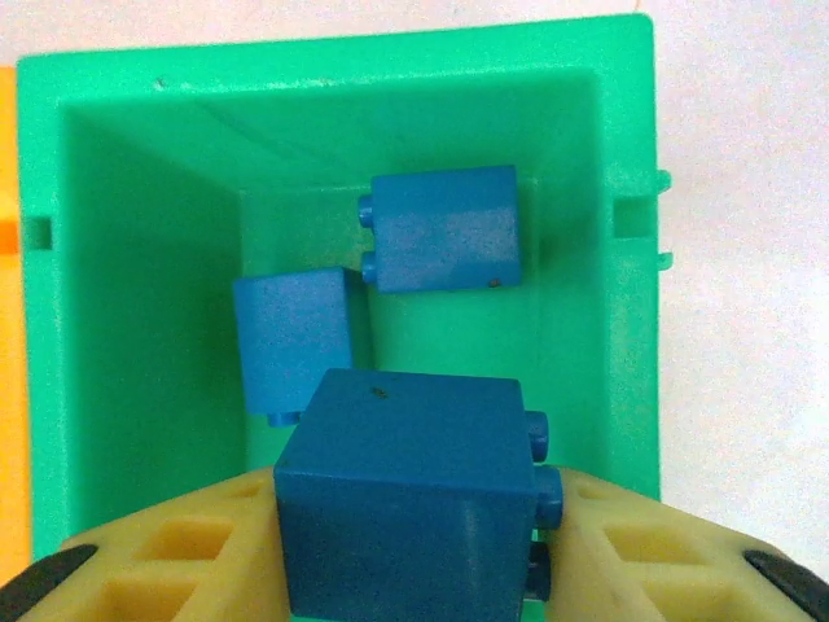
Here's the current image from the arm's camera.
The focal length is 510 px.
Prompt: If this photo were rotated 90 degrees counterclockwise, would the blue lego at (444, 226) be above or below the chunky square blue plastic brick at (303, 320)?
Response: Above.

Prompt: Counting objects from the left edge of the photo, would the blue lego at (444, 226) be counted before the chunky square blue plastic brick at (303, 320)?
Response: No.

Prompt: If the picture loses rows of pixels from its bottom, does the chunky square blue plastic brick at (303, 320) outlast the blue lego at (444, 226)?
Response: No.

